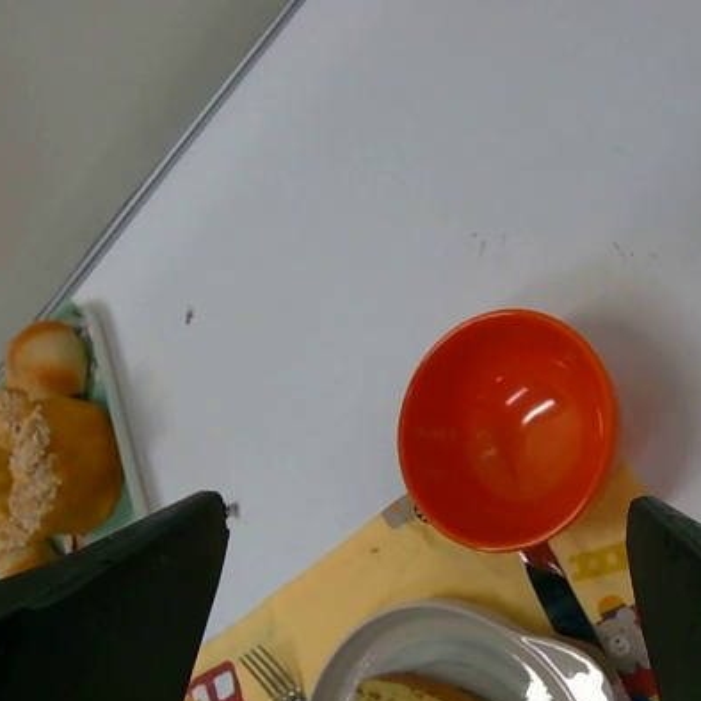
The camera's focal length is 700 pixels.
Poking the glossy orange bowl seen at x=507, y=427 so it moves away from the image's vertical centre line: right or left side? left
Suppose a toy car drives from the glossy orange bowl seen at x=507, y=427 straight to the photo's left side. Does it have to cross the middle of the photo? yes
